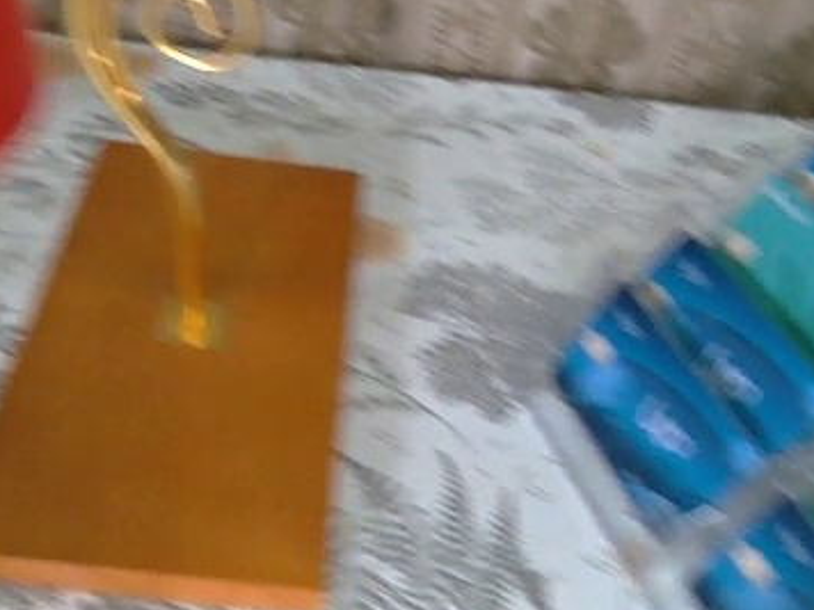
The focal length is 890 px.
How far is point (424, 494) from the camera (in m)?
0.323
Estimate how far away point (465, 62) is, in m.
0.512
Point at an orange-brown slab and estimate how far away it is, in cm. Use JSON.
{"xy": [161, 400], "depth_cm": 31.3}
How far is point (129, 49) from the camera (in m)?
0.486
